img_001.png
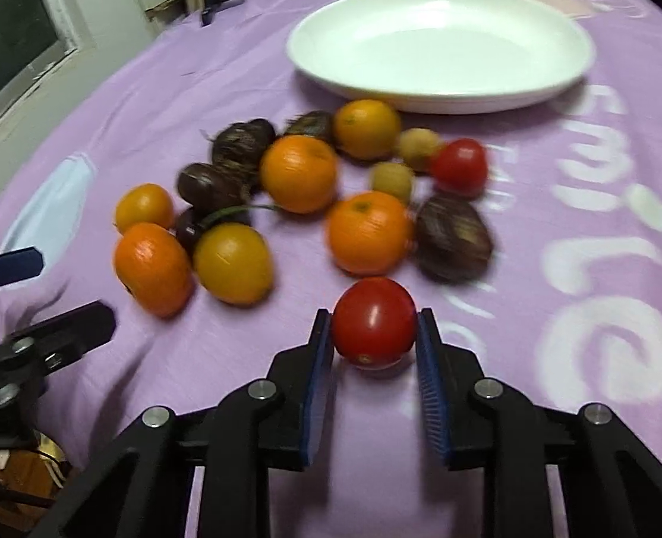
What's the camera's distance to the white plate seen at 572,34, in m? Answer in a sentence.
The depth of the white plate seen at 572,34 is 0.212 metres.
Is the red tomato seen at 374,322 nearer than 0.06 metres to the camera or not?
no
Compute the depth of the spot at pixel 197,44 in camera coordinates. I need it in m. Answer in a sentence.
Measured from the camera, the spot at pixel 197,44 is 0.428 metres away.
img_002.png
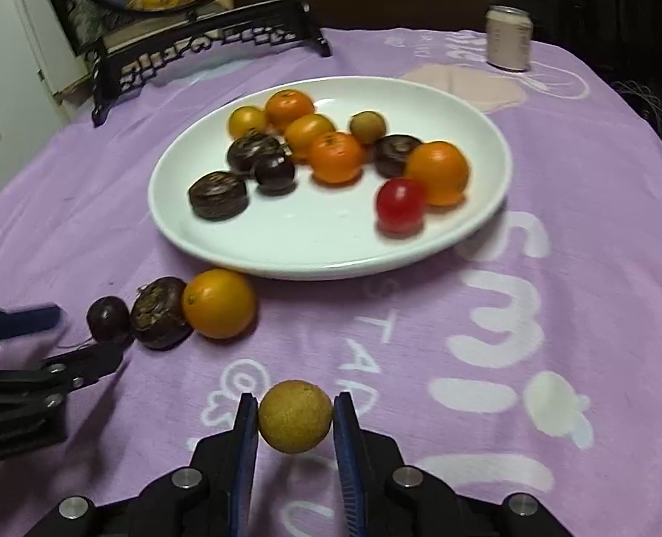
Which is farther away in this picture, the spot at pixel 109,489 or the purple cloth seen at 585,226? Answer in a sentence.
Of the spot at pixel 109,489 and the purple cloth seen at 585,226, the more distant from the viewpoint is the purple cloth seen at 585,226.
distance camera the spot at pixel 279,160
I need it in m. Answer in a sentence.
From the viewpoint of this photo, the spot at pixel 279,160 is 0.258 metres away.
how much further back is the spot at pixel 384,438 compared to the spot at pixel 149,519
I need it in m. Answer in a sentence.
The spot at pixel 384,438 sits deeper in the scene than the spot at pixel 149,519, by 0.035 metres.
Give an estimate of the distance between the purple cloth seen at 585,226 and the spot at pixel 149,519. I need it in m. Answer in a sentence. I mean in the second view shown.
The actual distance between the purple cloth seen at 585,226 and the spot at pixel 149,519 is close to 0.278 metres.
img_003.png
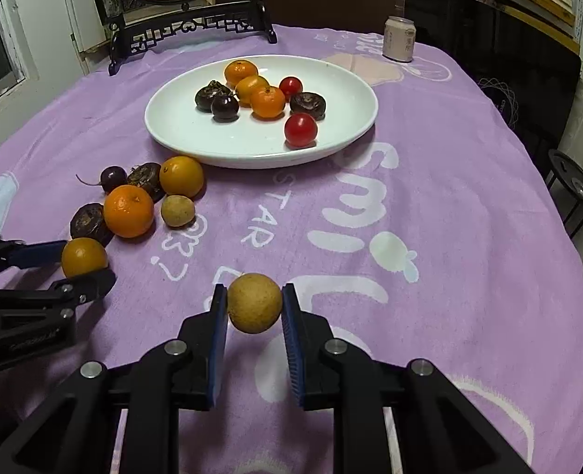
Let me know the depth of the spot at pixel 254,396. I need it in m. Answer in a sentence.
The estimated depth of the spot at pixel 254,396 from the camera is 0.134 metres.
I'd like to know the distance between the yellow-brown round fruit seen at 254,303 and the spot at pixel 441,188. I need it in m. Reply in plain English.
Straight-line distance, the yellow-brown round fruit seen at 254,303 to the spot at pixel 441,188: 0.211 metres.
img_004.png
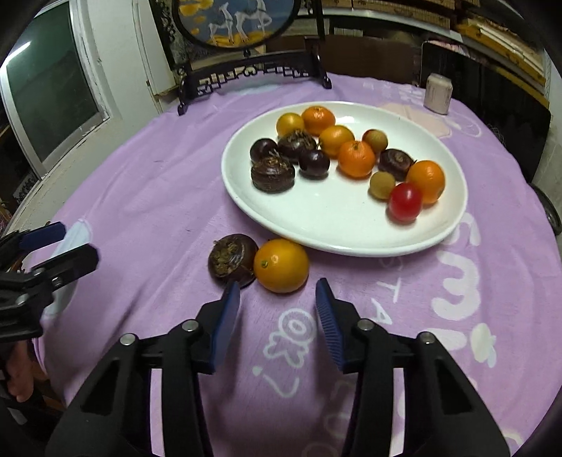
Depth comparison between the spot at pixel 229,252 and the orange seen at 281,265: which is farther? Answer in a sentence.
Ranking the spot at pixel 229,252 and the orange seen at 281,265 by depth, the farther comes out as the spot at pixel 229,252.
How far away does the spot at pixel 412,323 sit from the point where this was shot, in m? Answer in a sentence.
From the lens, the spot at pixel 412,323 is about 0.118 metres away.
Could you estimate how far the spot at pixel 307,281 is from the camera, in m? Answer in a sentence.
The distance between the lens and the spot at pixel 307,281 is 0.152 metres.
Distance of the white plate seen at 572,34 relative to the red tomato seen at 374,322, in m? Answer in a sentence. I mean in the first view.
As the crow flies, the red tomato seen at 374,322 to the white plate seen at 572,34 is 0.301 metres.
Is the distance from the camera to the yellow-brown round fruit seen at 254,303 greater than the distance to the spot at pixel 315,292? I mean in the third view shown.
no
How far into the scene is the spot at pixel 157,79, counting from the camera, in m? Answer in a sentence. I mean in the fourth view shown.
The range from the camera to the spot at pixel 157,79 is 1.031 metres.
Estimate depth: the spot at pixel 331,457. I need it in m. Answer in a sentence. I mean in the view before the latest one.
The photo places the spot at pixel 331,457 at a depth of 0.112 metres.
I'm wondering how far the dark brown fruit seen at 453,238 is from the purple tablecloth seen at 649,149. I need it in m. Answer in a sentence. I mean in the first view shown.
distance from the purple tablecloth seen at 649,149 to the dark brown fruit seen at 453,238 is roughly 0.172 metres
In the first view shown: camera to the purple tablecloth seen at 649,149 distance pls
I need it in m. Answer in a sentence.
The estimated depth of the purple tablecloth seen at 649,149 from the camera is 0.163 metres.
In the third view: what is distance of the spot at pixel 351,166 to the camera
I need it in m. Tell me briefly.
The depth of the spot at pixel 351,166 is 0.253 metres.
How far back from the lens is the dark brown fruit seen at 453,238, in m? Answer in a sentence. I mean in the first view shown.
The estimated depth of the dark brown fruit seen at 453,238 from the camera is 0.141 metres.
